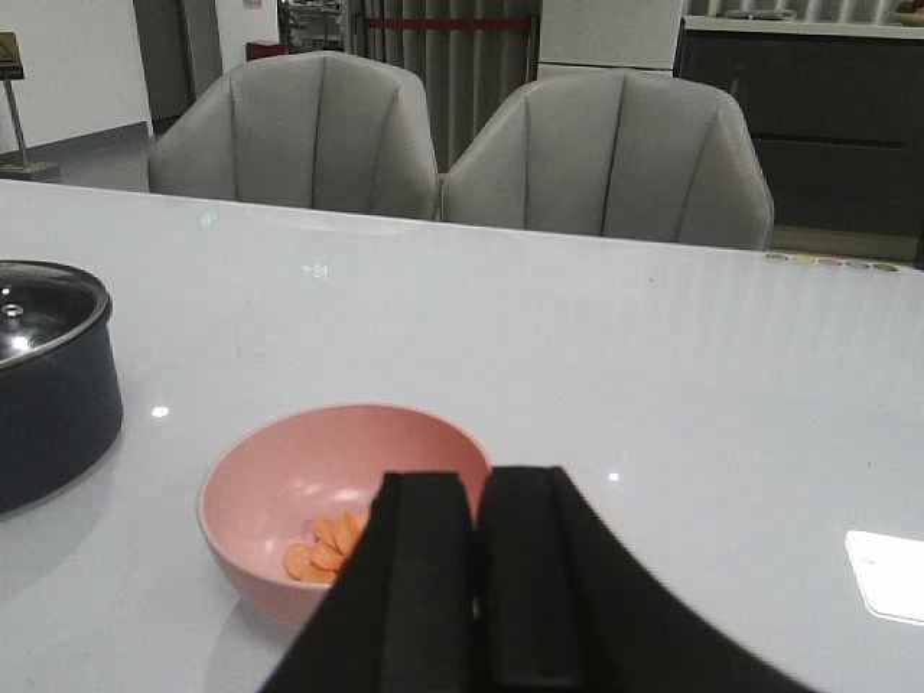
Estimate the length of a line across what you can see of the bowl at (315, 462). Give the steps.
Real size: about 13.2 cm
Edges: (220, 567), (440, 417)
Apparent size = sqrt((440 - 220)^2 + (567 - 417)^2) = 266 px
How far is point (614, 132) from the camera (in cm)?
113.1
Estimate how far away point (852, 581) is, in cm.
36.2
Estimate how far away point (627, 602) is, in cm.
7.9
